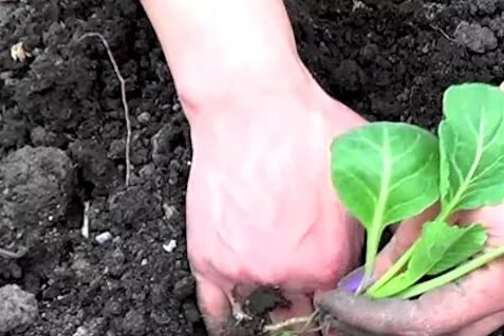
The distance from the camera to the cabbage seedling at (464,185) is 931 mm.
Seen from the camera, the small root in soil at (122,97) lies at a depth of 1097 mm.
Measured from the camera, point (333,253) is 980 mm away.
Seen from the camera, point (481,72) lies at a depth of 1094 mm.
The small root in soil at (122,97) and the cabbage seedling at (464,185) sit about 254 mm from each other.
The z-distance from the camera to point (62,40) is 1109 mm.
A string stretched from point (62,40) to point (333,253) would measure 236 mm.
